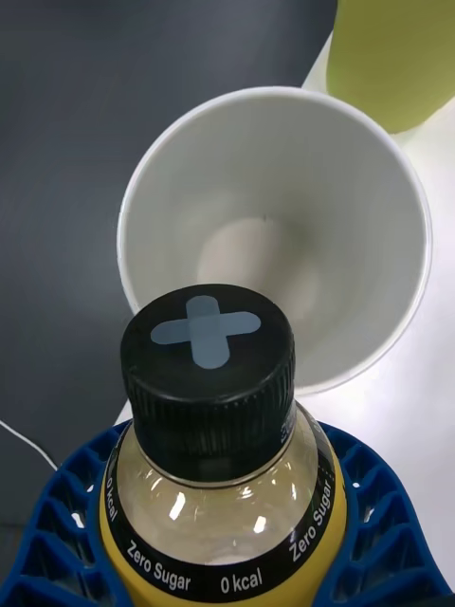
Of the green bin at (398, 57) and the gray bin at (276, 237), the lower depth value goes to the green bin.
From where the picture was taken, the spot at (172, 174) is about twenty-nine centimetres away.
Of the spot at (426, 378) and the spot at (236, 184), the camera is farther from the spot at (426, 378).
